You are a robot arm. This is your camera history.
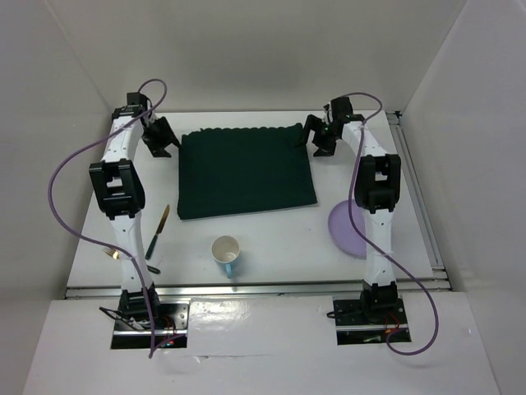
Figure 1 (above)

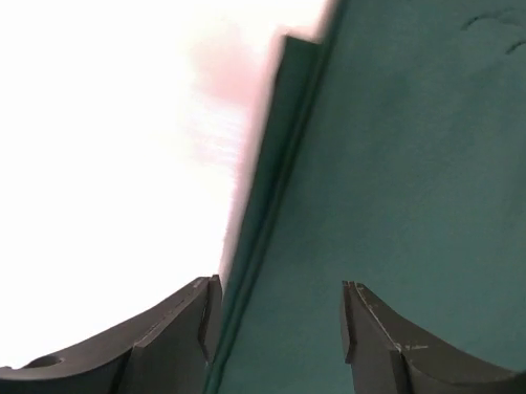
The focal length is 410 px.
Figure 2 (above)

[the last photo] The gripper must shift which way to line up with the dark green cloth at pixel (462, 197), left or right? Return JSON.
{"value": "right"}
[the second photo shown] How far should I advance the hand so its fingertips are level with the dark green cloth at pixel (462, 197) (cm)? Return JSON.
{"value_cm": 8}
